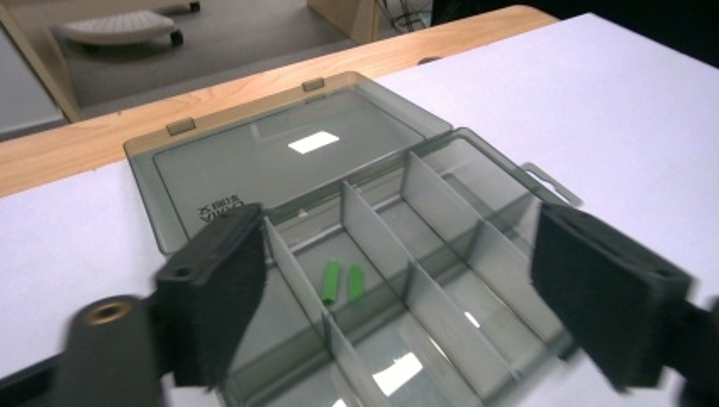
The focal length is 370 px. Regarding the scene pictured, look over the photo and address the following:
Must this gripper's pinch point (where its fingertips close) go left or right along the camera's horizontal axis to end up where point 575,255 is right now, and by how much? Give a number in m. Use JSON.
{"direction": "right", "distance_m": 0.038}

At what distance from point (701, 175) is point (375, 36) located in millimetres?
1505

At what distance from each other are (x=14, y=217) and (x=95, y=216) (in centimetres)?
4.8

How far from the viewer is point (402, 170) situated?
0.237 m

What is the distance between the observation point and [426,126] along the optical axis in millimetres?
272

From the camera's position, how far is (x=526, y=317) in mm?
198

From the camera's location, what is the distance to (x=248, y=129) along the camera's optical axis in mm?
290

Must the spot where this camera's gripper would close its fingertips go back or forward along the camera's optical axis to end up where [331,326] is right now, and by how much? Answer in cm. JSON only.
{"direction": "forward", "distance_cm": 4.4}

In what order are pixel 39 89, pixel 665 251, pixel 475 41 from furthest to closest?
1. pixel 39 89
2. pixel 475 41
3. pixel 665 251

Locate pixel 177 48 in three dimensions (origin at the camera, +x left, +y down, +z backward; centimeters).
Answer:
(80.1, -68.2, -160.3)

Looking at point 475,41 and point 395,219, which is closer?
point 395,219

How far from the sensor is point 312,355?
0.178m

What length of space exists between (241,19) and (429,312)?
1983 mm

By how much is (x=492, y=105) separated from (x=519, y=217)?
0.490 ft

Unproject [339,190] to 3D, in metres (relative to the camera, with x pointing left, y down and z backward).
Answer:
(0.011, -0.007, -0.213)

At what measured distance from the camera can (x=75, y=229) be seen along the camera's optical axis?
227 millimetres

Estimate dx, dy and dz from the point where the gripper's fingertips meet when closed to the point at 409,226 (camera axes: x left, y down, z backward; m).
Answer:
(-0.023, 0.007, -0.126)

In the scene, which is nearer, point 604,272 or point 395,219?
point 604,272

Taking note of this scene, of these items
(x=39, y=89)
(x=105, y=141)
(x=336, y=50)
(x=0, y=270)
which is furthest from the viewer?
(x=336, y=50)

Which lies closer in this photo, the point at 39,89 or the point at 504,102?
the point at 504,102

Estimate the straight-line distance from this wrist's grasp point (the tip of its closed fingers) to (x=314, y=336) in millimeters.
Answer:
76

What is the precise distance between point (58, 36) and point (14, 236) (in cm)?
192.9

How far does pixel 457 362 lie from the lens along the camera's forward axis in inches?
7.10

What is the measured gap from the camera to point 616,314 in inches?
2.73

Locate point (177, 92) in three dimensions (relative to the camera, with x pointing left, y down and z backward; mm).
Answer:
(696, -424, -1395)

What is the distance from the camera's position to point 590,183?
278 millimetres

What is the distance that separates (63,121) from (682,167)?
5.151 ft
